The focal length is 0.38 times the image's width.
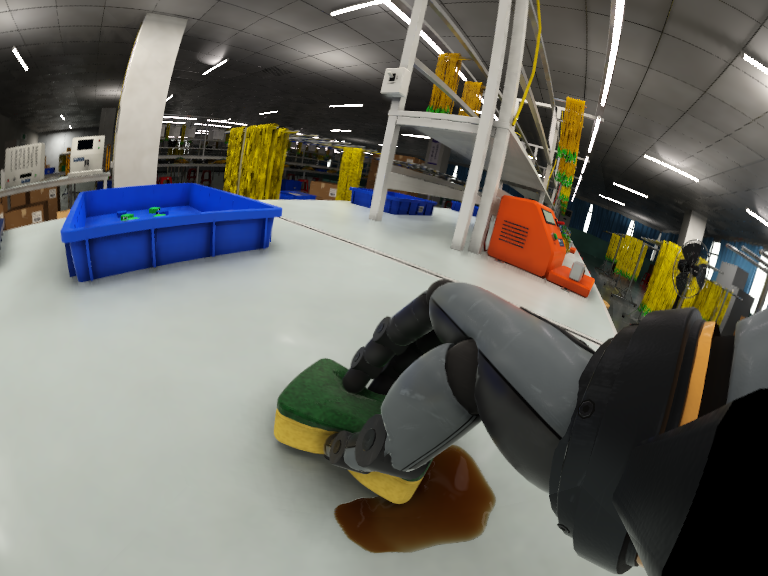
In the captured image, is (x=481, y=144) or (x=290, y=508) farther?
(x=481, y=144)

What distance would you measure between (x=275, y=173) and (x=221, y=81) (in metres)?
5.24

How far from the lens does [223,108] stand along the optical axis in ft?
25.05

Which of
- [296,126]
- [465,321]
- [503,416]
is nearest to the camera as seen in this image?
[503,416]

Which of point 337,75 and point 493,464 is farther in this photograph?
point 337,75

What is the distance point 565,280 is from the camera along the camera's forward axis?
673 mm

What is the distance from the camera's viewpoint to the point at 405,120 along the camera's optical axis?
85.7cm

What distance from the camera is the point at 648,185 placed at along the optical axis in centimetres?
473.0

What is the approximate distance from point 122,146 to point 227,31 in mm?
1986

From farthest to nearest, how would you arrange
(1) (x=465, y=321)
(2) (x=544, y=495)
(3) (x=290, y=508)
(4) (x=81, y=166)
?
(4) (x=81, y=166), (2) (x=544, y=495), (3) (x=290, y=508), (1) (x=465, y=321)

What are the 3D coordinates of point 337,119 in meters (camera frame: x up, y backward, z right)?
(5.852, -8.893, -1.615)

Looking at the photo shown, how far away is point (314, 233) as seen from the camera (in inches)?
26.38

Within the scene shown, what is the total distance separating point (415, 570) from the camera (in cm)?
9.4

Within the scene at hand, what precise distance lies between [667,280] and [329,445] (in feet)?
11.66

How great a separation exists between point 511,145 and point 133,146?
3.66 metres

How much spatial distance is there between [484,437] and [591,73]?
3.65 metres

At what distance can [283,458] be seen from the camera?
146 millimetres

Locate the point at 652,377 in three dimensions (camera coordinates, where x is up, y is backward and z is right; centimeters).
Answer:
(-1.5, -3.3, 4.5)

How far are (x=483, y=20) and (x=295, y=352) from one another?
3.14m

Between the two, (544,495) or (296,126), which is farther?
(296,126)

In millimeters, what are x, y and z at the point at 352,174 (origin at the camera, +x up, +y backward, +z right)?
(1166, -2834, -324)

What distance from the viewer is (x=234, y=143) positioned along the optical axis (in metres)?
2.00

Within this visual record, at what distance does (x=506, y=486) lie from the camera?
0.488 feet
